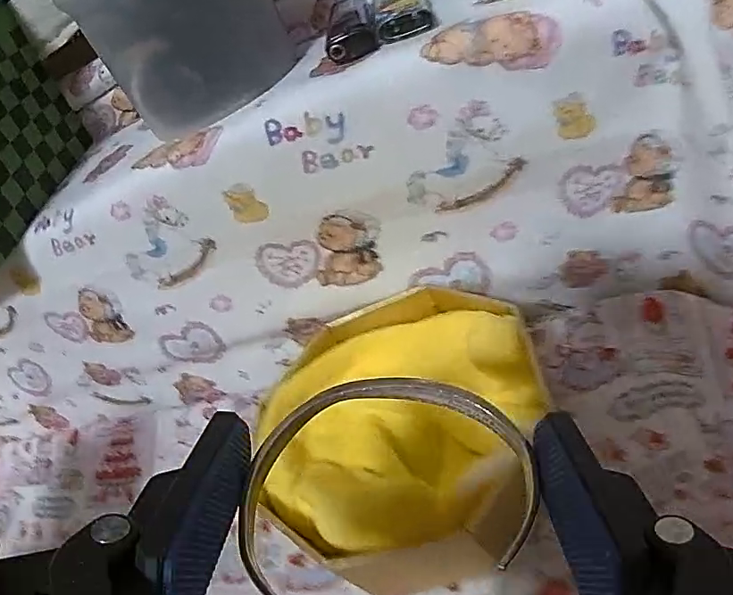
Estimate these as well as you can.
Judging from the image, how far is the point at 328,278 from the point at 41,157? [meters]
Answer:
0.179 meters
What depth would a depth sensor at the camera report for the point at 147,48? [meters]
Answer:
0.193 meters
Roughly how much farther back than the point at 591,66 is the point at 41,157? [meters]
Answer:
0.088 meters
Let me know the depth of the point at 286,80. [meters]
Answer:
0.212 meters
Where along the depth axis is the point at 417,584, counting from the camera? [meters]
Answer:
0.175 meters
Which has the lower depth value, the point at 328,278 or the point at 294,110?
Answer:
The point at 294,110
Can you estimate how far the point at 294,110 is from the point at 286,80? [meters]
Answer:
0.031 meters
